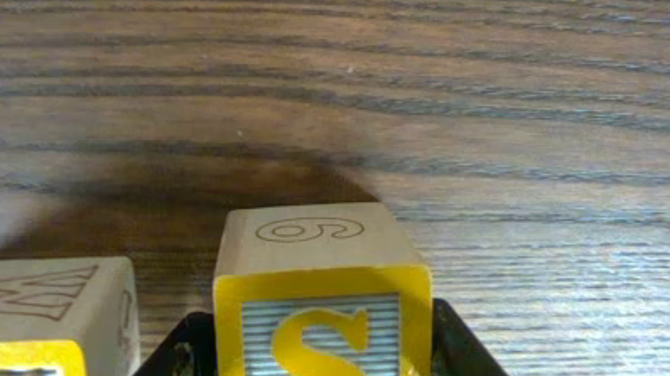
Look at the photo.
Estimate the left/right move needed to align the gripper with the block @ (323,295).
Right: 0.4 cm
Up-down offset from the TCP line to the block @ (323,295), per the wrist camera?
Up: 2.0 cm
